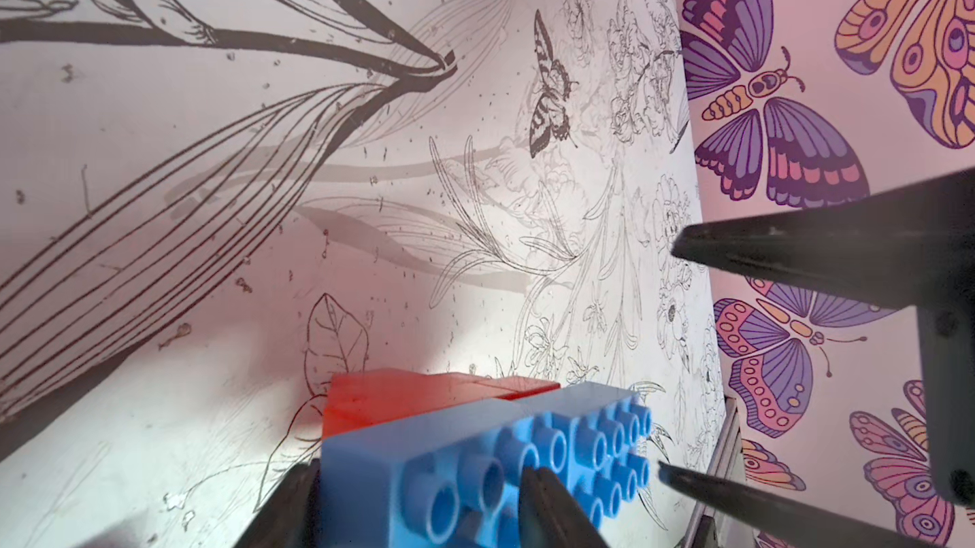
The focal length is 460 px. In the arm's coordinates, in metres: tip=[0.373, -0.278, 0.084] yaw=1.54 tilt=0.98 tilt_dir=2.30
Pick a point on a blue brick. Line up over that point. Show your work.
Blue brick: pixel (417, 527)
Where the gripper would land: (426, 491)
Gap right in the picture ~ -0.016 m
Gap up in the picture ~ 0.003 m
Picture right, in the arm's axes = (cos(yaw), sin(yaw)) = (cos(1.54), sin(1.54)) = (0.031, 1.000)
Picture up, in the arm's axes = (-sin(yaw), cos(yaw)) = (-1.000, 0.031)
Move = gap right * picture right + gap up * picture up = -0.016 * (0.031, 1.000) + 0.003 * (-1.000, 0.031) = (-0.003, -0.016) m
Target = tip + move = (0.373, -0.278) + (-0.003, -0.016) = (0.370, -0.294) m
Length of the move = sqrt((-0.003)**2 + (-0.016)**2) = 0.016 m
Already lined up (within 0.02 m)? 0.016 < 0.02, so yes
